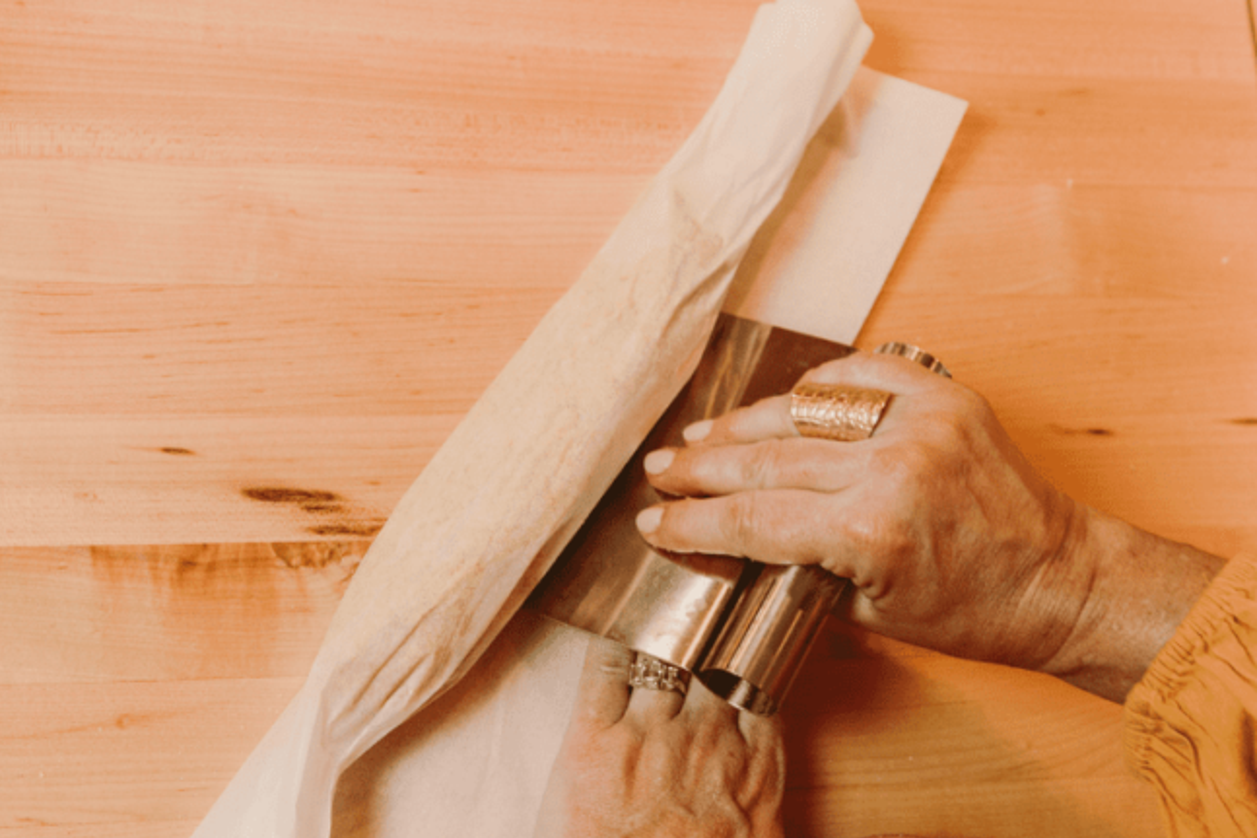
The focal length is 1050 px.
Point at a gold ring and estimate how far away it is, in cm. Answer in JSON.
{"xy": [838, 411], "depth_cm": 34.5}
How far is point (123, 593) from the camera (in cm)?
36.7
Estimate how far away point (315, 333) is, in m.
0.389
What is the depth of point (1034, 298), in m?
0.417
